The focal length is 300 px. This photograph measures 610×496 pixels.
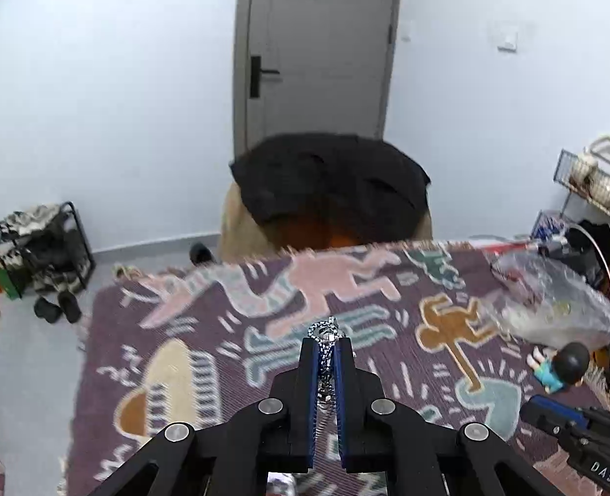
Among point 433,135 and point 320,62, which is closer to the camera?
point 433,135

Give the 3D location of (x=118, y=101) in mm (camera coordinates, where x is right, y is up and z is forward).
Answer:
(-970, 771, 1219)

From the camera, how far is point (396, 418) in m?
0.07

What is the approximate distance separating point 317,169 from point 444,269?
354 mm

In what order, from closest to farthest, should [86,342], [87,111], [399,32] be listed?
1. [86,342]
2. [87,111]
3. [399,32]

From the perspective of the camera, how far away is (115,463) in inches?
9.07

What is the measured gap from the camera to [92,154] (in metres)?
1.31

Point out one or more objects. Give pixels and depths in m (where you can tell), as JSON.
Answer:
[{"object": "patterned cloth", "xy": [233, 320], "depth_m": 0.438}, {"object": "silver chain necklace", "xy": [325, 337]}, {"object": "wire rack", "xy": [602, 186]}]

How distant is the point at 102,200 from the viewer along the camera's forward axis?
1.47 meters

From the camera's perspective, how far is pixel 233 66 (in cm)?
132.0

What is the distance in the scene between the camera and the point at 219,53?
49.67 inches

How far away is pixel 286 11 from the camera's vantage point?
1208 mm

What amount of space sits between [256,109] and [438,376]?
1.52m

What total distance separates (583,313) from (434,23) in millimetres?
1424

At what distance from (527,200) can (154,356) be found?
113.4 cm

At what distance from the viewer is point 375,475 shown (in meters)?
0.25

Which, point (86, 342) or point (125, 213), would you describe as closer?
point (86, 342)

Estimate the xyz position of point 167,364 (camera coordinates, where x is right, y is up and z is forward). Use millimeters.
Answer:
(-192, -155, 363)
